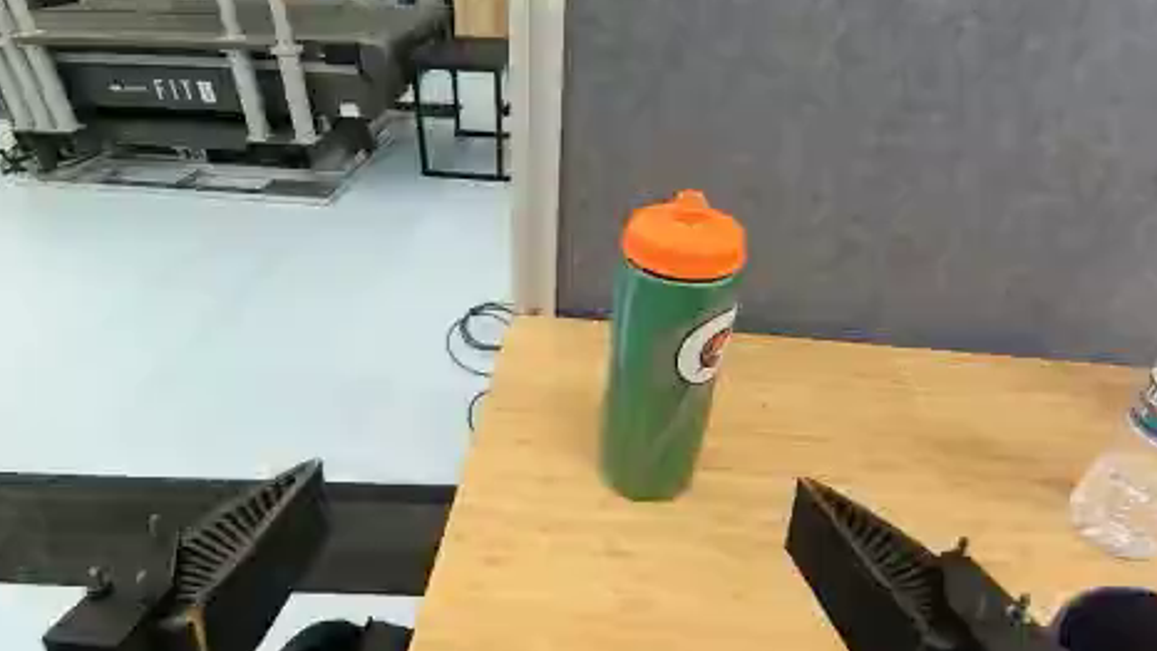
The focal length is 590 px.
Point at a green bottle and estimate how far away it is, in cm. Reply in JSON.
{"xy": [679, 272], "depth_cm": 32.1}
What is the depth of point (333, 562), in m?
1.17
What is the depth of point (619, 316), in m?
0.36
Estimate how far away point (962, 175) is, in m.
0.52
